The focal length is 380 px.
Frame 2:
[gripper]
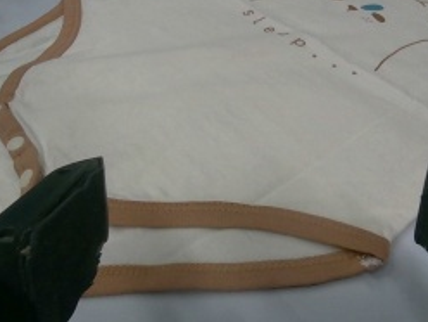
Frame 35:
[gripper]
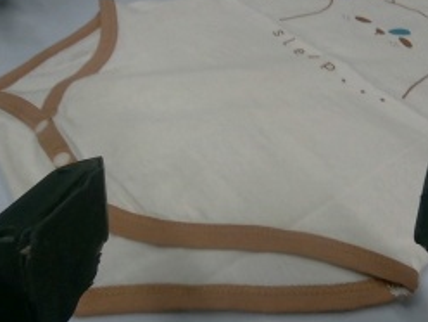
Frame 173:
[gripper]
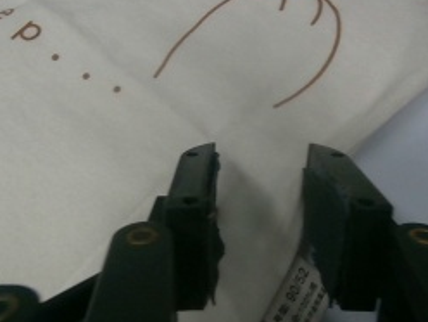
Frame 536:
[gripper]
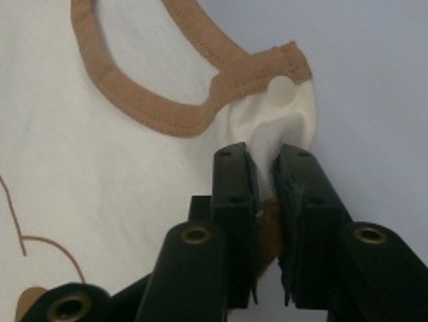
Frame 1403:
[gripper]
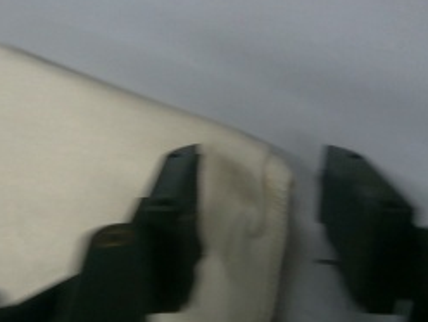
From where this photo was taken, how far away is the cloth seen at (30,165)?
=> 5.5 inches
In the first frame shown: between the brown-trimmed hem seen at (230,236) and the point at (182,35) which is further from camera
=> the point at (182,35)
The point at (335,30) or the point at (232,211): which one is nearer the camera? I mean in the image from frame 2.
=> the point at (232,211)
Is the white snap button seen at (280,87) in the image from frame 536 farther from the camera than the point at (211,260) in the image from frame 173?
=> yes
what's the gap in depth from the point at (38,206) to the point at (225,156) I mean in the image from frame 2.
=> 4.4 inches
